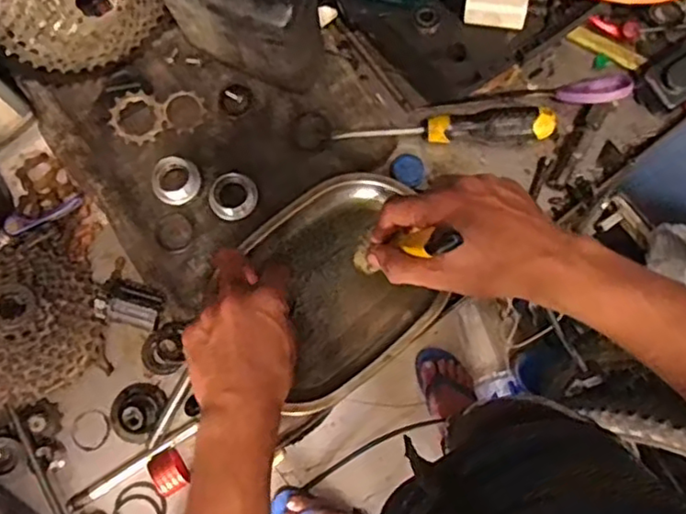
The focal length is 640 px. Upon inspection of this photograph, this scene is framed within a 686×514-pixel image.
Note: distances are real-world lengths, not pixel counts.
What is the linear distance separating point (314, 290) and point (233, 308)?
124 mm

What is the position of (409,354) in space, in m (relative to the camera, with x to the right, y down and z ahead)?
(0.143, 0.213, 1.390)

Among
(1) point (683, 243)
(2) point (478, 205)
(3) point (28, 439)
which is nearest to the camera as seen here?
(2) point (478, 205)

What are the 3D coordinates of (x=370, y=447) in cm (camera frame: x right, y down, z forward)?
(5.9, 41.1, 137.5)

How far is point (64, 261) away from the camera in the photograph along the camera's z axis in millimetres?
554

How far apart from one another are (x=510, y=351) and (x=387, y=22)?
2.972 ft

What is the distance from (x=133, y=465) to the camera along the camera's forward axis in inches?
21.18

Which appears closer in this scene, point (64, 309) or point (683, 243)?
point (64, 309)

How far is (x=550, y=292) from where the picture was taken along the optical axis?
16.77 inches

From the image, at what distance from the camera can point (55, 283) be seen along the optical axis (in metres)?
0.531

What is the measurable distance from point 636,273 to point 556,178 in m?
0.179

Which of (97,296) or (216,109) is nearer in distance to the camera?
(97,296)

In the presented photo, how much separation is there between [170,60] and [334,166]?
0.189 metres

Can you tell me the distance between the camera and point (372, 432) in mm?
1376

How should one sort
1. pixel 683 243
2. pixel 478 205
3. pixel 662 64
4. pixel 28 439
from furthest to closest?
pixel 683 243 → pixel 662 64 → pixel 28 439 → pixel 478 205

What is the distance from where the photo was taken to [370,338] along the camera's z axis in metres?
0.576

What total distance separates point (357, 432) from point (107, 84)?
98.0 cm

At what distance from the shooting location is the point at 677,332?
1.308 feet

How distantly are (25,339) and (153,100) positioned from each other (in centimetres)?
24.2

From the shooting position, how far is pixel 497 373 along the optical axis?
1336 millimetres

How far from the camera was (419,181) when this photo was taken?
1.907ft

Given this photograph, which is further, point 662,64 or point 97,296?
point 662,64

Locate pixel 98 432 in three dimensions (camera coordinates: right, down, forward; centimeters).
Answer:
(-21.2, 15.2, 54.7)
